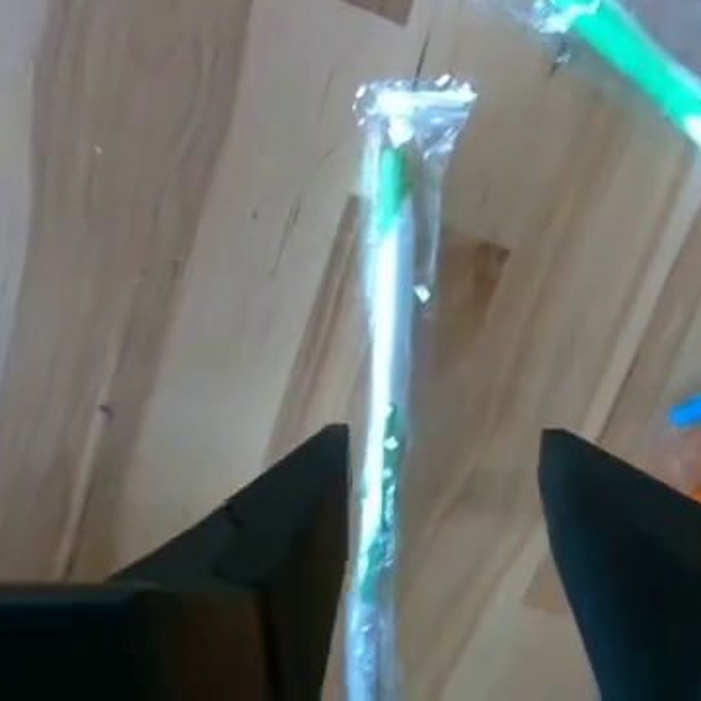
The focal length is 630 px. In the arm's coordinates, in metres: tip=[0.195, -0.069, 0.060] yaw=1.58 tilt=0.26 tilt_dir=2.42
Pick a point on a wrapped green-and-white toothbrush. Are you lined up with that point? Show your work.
Wrapped green-and-white toothbrush: at (388, 351)
Going straight down, the gripper lands at: (394, 401)
Error right in the image ≈ -0.002 m
Error up in the image ≈ 0.013 m
Image right, in the arm's axes = (cos(yaw), sin(yaw)) = (cos(1.58), sin(1.58)) = (-0.009, 1.000)
Image up, in the arm's axes = (-sin(yaw), cos(yaw)) = (-1.000, -0.009)
Move = error right × image right + error up × image up = -0.002 × (-0.009, 1.000) + 0.013 × (-1.000, -0.009) = (-0.013, -0.002) m
Target = tip + move = (0.195, -0.069) + (-0.013, -0.002) = (0.182, -0.071) m
Length of the move = √((-0.013)² + (-0.002)²) = 0.013 m
Lined up (within 0.02 m)? 0.013 < 0.02, so yes
